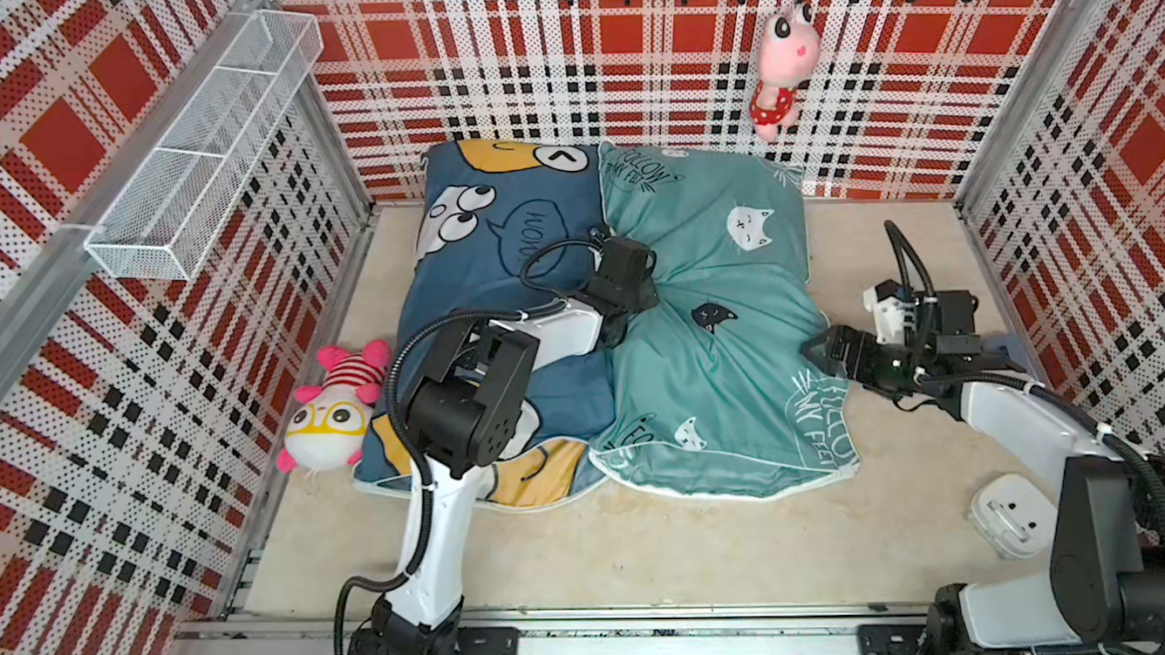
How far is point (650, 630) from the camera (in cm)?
78.0
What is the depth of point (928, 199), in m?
1.257
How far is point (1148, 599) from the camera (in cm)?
43.1
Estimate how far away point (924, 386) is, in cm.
69.1
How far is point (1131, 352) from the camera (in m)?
0.864
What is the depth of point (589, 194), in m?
1.143
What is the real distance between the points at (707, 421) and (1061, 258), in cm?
62.5
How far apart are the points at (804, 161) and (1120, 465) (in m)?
0.841
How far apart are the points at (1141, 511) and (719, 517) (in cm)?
49.3
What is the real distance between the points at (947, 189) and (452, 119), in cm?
95.1
